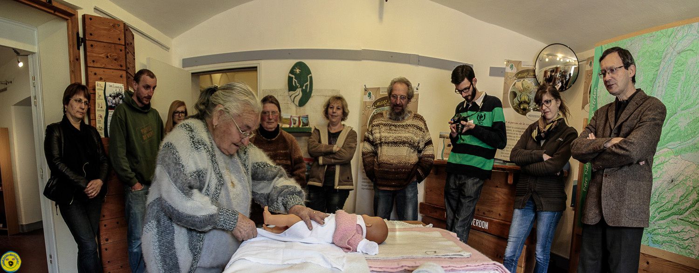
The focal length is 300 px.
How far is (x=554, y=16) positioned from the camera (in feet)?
10.7

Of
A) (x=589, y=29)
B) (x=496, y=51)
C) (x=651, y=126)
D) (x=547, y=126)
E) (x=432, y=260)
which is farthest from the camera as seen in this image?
(x=496, y=51)

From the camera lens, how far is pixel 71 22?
101 inches

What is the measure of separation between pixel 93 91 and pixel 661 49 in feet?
14.5

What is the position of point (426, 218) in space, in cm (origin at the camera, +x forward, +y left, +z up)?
(362, -94, -100)

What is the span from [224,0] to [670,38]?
4.34 metres

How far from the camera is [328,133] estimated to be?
10.7ft

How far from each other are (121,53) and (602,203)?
4.05 meters

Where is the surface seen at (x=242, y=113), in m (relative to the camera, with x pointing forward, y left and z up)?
(1.31, 0.48, 0.10)

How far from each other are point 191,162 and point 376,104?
2777 millimetres

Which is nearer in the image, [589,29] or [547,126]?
[547,126]

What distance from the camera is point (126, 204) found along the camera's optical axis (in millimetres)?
2658

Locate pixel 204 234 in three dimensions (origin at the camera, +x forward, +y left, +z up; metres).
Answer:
(1.28, 0.62, -0.42)

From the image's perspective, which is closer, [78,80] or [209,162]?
[209,162]

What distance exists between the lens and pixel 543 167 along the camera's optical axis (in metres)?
2.24

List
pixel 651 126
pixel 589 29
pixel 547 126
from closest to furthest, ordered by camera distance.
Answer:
pixel 651 126 < pixel 547 126 < pixel 589 29

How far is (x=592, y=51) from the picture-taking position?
3316 mm

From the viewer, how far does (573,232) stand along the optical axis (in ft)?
8.29

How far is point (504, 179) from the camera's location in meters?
2.81

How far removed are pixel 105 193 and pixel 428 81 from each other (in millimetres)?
3562

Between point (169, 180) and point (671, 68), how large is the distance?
9.72ft

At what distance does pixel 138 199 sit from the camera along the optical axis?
266cm

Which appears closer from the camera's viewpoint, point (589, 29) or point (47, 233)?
point (47, 233)
